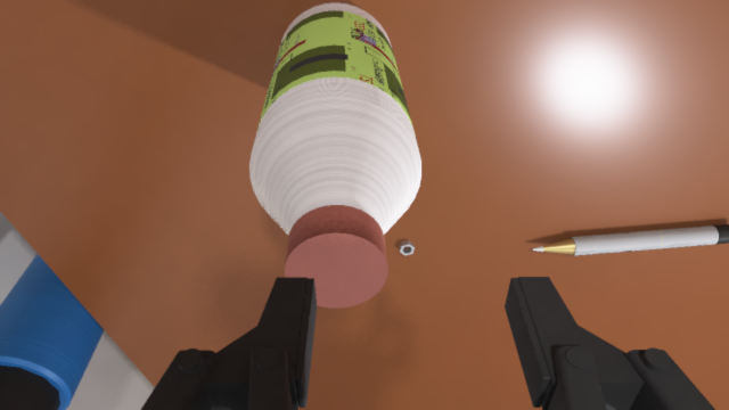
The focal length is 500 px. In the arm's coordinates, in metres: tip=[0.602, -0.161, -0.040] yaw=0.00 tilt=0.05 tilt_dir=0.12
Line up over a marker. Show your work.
Marker: at (640, 240)
Spot straight below the gripper: (390, 167)
Error right in the image ≈ 0.193 m
Error up in the image ≈ -0.145 m
Image right, in the arm's axes = (cos(yaw), sin(yaw)) = (cos(0.00), sin(0.00)) = (1.000, 0.000)
Image up, in the arm's axes = (-sin(yaw), cos(yaw)) = (0.000, 1.000)
Move = error right × image right + error up × image up = 0.193 × (1.000, 0.000) + (-0.145) × (0.000, 1.000) = (0.193, -0.145) m
New position = tip + move = (0.602, -0.161) + (0.193, -0.145) = (0.795, -0.306) m
Distance to move = √(0.193² + (-0.145)²) = 0.241 m
Lined up before moving (within 0.02 m)? 0.241 ≥ 0.02, so no
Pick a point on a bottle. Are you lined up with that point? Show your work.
Bottle: at (336, 152)
Spot straight below the gripper: (390, 167)
Error right in the image ≈ -0.017 m
Error up in the image ≈ 0.008 m
Image right, in the arm's axes = (cos(yaw), sin(yaw)) = (cos(0.00), sin(0.00)) = (1.000, 0.000)
Image up, in the arm's axes = (-sin(yaw), cos(yaw)) = (0.000, 1.000)
Move = error right × image right + error up × image up = -0.017 × (1.000, 0.000) + 0.008 × (0.000, 1.000) = (-0.017, 0.008) m
New position = tip + move = (0.602, -0.161) + (-0.017, 0.008) = (0.585, -0.153) m
Distance to move = √((-0.017)² + 0.008²) = 0.019 m
Lined up (within 0.02 m)? 0.019 < 0.02, so yes
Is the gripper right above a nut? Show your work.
Nut: at (408, 249)
Spot straight below the gripper: (390, 167)
Error right in the image ≈ 0.029 m
Error up in the image ≈ -0.155 m
Image right, in the arm's axes = (cos(yaw), sin(yaw)) = (cos(0.00), sin(0.00)) = (1.000, 0.000)
Image up, in the arm's axes = (-sin(yaw), cos(yaw)) = (0.000, 1.000)
Move = error right × image right + error up × image up = 0.029 × (1.000, 0.000) + (-0.155) × (0.000, 1.000) = (0.029, -0.155) m
New position = tip + move = (0.602, -0.161) + (0.029, -0.155) = (0.631, -0.316) m
Distance to move = √(0.029² + (-0.155)²) = 0.158 m
Lined up (within 0.02 m)? 0.158 ≥ 0.02, so no
